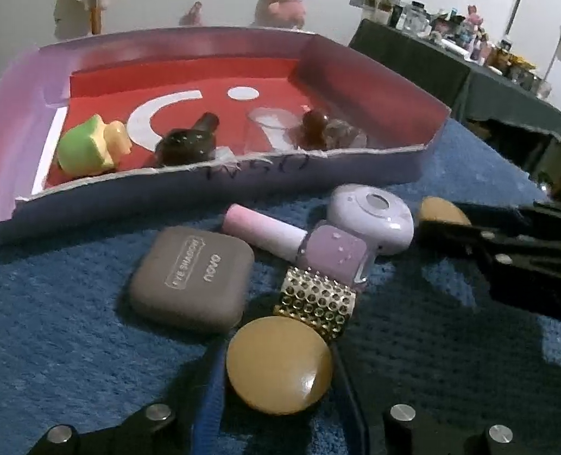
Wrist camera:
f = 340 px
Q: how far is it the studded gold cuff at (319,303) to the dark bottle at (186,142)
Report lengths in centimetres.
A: It comes to 13.3 cm.
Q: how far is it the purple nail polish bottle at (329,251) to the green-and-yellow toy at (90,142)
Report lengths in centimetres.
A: It comes to 14.9 cm.
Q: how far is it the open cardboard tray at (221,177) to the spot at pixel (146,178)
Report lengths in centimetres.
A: It comes to 4.0 cm.
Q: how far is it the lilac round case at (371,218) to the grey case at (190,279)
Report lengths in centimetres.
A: It comes to 9.9 cm.
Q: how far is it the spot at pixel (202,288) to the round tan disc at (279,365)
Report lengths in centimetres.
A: It comes to 4.4 cm.
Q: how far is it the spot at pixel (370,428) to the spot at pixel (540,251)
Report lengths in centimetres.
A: It comes to 11.5 cm.
